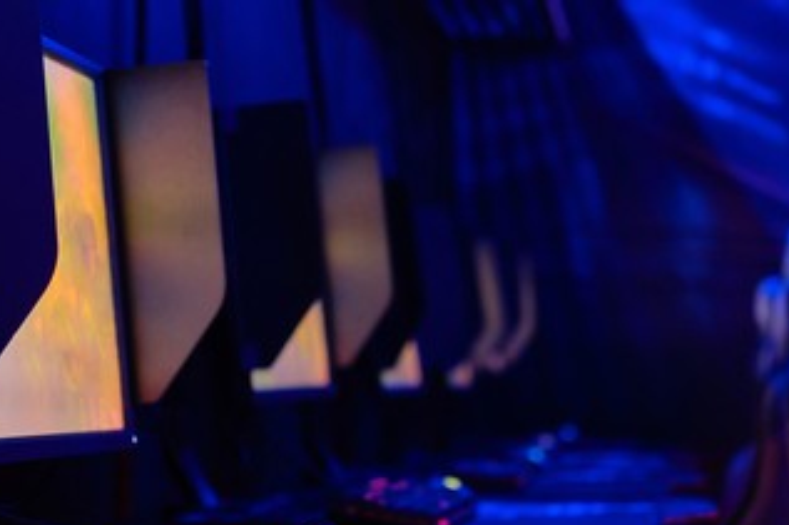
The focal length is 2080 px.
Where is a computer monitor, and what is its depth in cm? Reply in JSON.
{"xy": [65, 314], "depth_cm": 214.1}
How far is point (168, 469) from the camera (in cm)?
278.5
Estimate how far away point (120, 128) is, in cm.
237.1
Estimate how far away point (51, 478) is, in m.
2.439
